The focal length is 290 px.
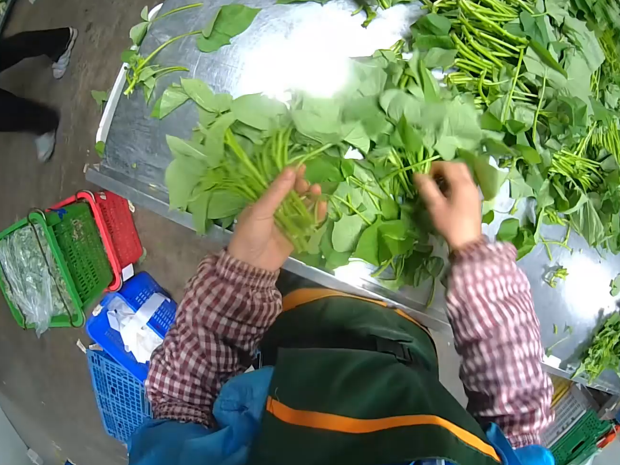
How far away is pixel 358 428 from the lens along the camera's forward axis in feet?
0.58

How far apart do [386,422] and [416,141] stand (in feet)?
0.99

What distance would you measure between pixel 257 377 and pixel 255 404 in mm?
32

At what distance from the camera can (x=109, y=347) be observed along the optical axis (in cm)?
123.0

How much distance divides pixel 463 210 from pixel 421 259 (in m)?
0.15

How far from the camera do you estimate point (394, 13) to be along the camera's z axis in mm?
340

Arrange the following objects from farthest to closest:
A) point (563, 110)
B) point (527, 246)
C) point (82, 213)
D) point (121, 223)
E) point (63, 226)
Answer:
point (121, 223) > point (82, 213) > point (63, 226) > point (527, 246) > point (563, 110)

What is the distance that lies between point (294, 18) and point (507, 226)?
0.48 meters

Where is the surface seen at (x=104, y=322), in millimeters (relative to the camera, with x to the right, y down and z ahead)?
(-1088, 449, 1212)

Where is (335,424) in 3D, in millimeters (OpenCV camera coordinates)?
(18, 138, 179)

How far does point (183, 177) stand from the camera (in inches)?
14.19

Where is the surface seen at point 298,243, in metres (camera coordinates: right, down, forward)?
(-0.012, 0.011, 0.318)

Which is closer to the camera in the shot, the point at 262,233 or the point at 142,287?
the point at 262,233

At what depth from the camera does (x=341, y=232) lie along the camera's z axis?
15.83 inches

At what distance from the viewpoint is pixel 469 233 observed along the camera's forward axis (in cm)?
29.9

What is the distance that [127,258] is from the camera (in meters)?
1.09

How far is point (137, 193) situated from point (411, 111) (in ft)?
1.30

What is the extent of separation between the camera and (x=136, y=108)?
37.6 cm

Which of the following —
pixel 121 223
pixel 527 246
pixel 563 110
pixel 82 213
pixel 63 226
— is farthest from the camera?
pixel 121 223

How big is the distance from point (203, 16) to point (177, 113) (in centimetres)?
16.3

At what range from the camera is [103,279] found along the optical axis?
0.97 metres

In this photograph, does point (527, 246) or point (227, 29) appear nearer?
point (227, 29)

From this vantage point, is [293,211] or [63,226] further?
[63,226]
